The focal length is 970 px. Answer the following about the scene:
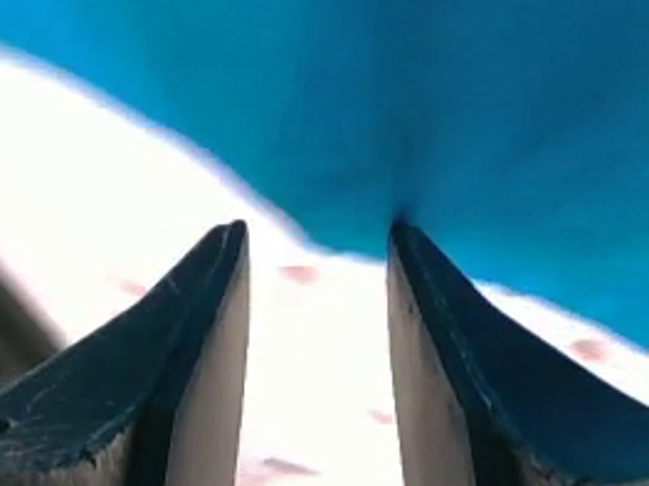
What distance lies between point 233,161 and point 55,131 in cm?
3.7

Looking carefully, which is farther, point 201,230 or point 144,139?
point 201,230

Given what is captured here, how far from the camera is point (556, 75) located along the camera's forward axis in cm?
12.0

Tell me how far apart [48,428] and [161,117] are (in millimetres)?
92

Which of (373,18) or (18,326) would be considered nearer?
(373,18)

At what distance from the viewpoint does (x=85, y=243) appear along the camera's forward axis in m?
0.21

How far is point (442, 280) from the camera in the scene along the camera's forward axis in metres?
0.12

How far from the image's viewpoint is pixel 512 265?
163 mm

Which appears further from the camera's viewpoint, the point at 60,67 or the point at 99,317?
the point at 99,317

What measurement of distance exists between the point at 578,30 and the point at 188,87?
62 millimetres

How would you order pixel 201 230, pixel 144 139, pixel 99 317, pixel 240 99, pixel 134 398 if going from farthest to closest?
pixel 99 317 → pixel 201 230 → pixel 144 139 → pixel 240 99 → pixel 134 398

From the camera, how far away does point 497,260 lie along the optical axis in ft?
0.53

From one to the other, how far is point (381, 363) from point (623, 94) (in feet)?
0.36

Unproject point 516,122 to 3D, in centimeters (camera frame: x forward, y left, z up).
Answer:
(13.0, -2.6, 1.6)

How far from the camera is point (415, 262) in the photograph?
0.12 meters

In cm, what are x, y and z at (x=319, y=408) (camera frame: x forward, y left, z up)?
(25.5, 0.1, -4.2)

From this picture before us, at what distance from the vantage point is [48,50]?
0.15 meters

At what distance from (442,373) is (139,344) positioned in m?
0.03

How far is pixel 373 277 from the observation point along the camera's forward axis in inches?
7.26

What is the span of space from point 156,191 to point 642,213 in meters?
0.09

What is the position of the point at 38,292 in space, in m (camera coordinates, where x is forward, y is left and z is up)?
(0.248, 0.072, -0.012)

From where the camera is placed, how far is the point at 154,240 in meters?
0.20

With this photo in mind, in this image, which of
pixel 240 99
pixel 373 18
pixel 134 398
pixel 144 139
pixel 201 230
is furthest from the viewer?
pixel 201 230
